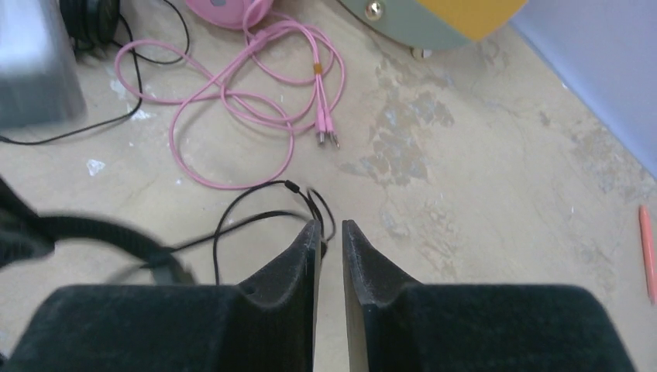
Distance from the fingertips to the loose-cabled black headphones seen at [99, 26]: 0.338 meters.
The lateral correction needed for the pink ear cup seen at [226, 19] is to the left.
Measured along the approach axis, the fingertips are short of the pink ear cup seen at [226, 19] by 0.291 meters.
